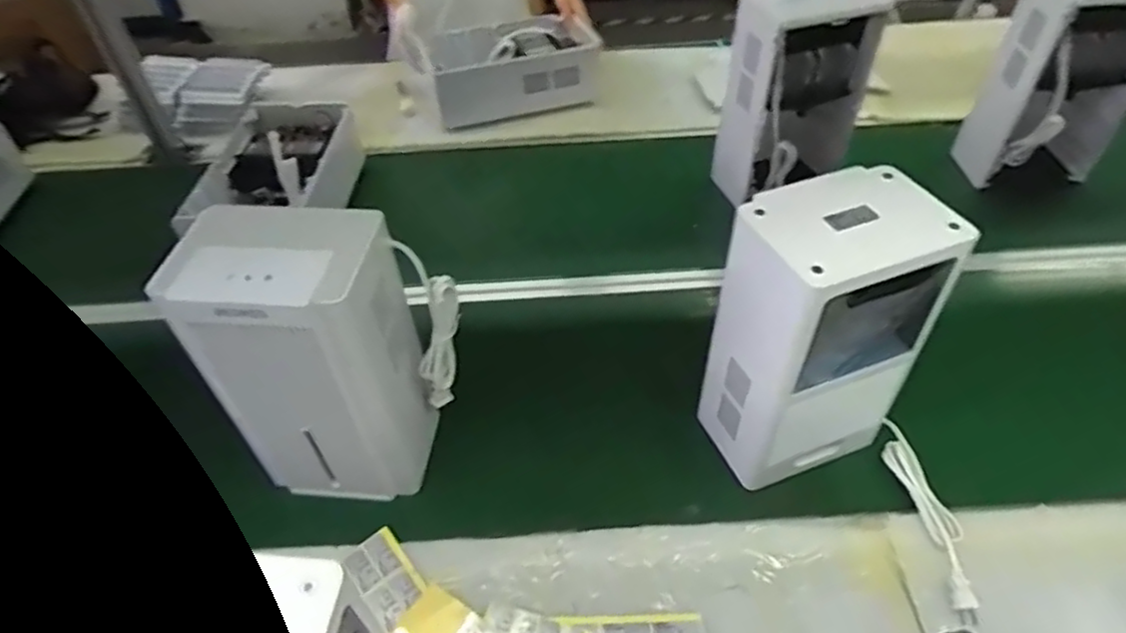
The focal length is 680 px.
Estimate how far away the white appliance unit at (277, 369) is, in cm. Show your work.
Endpoints: (146, 294), (405, 294)
Physical span ≈ 29.4 cm
Span in pixels = 405 - 146 = 259 px
Distance from the camera = focal length × physical span / span in pixels = 680 × 29.4 / 259 = 77.2 cm
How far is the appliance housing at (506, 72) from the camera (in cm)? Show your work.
Endpoints: (434, 84), (600, 54)
Physical span ≈ 36.9 cm
Span in pixels = √((600 - 434)² + (84 - 54)²) = 169 px
Distance from the camera = focal length × physical span / span in pixels = 680 × 36.9 / 169 = 148.5 cm
